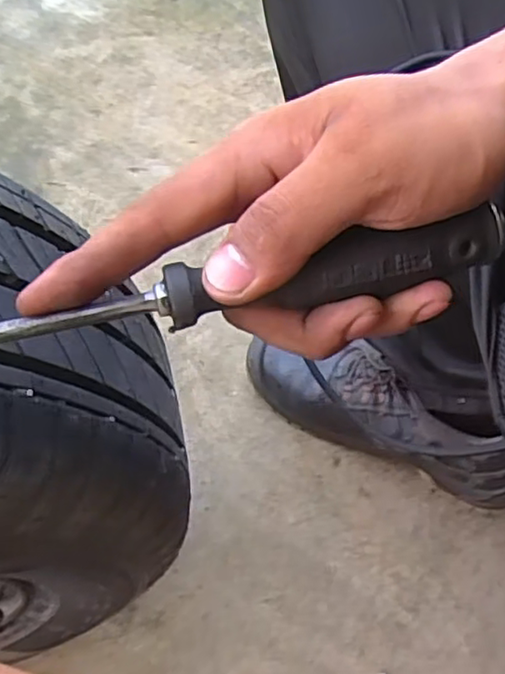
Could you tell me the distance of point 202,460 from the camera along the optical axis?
2.227ft

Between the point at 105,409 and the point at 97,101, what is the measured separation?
75.5cm

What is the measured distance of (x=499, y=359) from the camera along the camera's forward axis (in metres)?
0.386

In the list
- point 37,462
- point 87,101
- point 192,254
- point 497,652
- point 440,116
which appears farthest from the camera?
point 87,101

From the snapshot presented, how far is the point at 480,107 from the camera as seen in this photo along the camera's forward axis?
0.196 metres

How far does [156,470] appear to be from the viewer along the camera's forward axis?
0.312 m

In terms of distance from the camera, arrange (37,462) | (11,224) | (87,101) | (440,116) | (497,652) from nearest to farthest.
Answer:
(440,116)
(37,462)
(11,224)
(497,652)
(87,101)

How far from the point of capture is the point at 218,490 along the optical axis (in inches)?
26.23

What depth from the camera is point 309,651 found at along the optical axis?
607 mm

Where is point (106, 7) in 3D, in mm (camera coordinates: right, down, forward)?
(-241, -541, 1008)

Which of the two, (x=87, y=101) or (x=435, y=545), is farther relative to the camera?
(x=87, y=101)

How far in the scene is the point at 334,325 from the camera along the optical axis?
0.700 feet

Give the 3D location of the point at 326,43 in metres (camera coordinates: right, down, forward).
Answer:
(0.047, -0.189, 0.395)

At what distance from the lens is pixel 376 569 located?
63.5cm

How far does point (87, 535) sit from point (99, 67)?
833 mm

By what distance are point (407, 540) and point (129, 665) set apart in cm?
26.7

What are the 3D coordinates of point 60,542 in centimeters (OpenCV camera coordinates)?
(-7.4, 7.8, 27.1)

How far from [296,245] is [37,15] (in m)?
1.001

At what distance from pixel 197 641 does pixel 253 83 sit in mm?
715

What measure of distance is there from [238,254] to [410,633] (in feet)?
1.701

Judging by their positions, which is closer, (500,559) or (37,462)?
(37,462)

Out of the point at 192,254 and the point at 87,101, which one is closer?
the point at 192,254

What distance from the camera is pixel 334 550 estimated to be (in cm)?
64.2
